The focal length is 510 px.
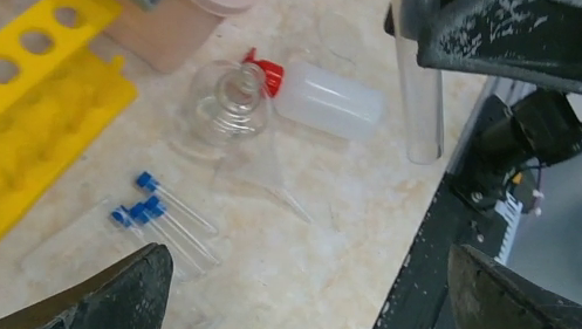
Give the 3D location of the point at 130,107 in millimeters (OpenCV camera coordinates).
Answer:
(-143, -51, 459)

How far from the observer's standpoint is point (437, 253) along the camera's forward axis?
22.45 inches

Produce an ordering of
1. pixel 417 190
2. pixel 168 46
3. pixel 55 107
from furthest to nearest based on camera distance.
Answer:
pixel 417 190
pixel 168 46
pixel 55 107

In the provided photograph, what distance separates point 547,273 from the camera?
651 mm

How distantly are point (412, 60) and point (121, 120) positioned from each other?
360 millimetres

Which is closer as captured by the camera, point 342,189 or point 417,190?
point 342,189

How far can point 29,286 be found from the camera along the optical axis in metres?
0.368

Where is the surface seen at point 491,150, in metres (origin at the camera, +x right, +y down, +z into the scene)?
(0.257, -0.018, 0.642)

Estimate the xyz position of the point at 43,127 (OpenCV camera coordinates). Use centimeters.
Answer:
(-19.3, -2.9, 40.2)

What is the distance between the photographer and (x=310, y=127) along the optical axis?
0.541 meters

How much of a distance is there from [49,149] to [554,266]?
2.044 feet

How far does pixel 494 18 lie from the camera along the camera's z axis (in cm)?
12.8

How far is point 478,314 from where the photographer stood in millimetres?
119

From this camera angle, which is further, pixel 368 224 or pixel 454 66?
pixel 368 224

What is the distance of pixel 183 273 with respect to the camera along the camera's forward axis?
42.2cm

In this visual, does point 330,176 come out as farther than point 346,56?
No

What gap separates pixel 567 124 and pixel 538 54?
0.468 metres

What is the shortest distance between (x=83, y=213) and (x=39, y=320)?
0.339 metres

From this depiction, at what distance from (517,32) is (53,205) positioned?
1.201 ft

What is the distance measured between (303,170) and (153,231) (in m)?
0.172

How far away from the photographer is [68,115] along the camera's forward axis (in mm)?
415

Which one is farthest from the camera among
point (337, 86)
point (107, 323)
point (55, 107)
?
point (337, 86)

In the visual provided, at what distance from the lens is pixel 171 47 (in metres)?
0.437
